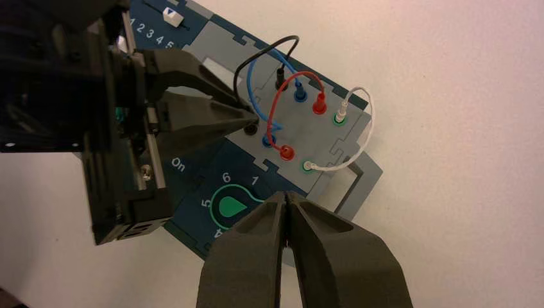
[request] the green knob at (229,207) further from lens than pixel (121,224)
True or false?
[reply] True
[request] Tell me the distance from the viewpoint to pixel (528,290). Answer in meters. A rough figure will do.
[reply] 0.30 meters
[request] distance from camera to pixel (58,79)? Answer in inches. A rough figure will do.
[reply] 4 inches
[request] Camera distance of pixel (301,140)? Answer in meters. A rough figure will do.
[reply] 0.27 meters
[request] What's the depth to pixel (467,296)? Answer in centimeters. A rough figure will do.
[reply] 30 centimeters
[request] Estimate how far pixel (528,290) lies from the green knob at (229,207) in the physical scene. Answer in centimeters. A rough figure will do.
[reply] 34 centimeters
